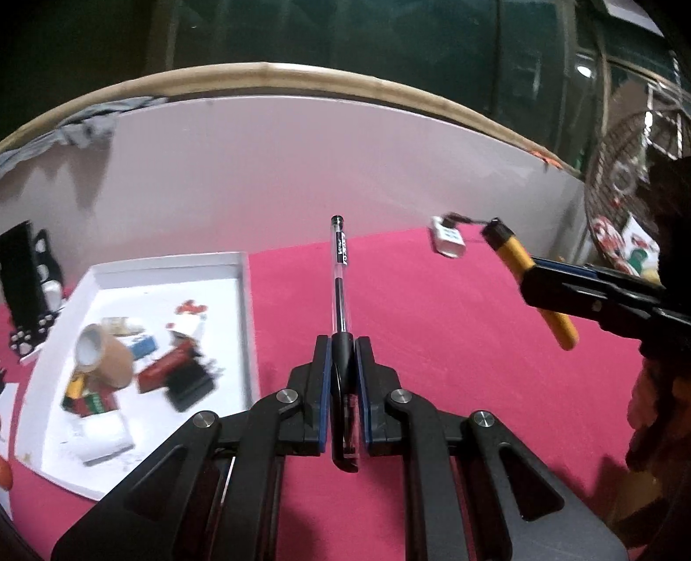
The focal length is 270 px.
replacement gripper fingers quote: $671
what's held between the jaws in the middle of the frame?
a clear pen with a black cap

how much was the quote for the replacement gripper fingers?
$671

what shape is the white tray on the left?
It's roughly rectangular with raised edges.

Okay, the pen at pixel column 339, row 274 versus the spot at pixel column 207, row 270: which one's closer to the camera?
pen at pixel column 339, row 274

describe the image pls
A black gripper holds a pen upright over a pink surface, with a white tray of small items on the left and another gripper holding a yellow and black object on the right.

